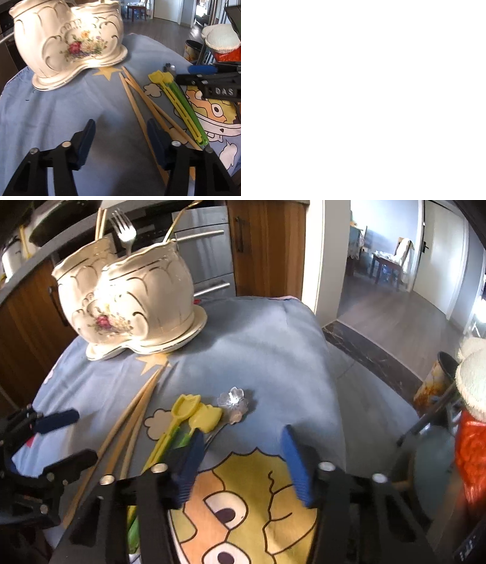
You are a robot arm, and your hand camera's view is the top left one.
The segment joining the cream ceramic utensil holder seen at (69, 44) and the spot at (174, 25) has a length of 3336 millimeters.
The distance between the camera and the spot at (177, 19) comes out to 2601 millimeters.
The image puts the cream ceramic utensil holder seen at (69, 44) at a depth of 131 millimeters.
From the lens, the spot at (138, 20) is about 2521 millimeters away.
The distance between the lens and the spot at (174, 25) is 2451 millimeters.
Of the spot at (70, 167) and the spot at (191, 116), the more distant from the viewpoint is the spot at (191, 116).
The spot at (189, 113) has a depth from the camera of 137 millimeters.
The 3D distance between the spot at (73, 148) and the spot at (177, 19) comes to 3888 millimeters.
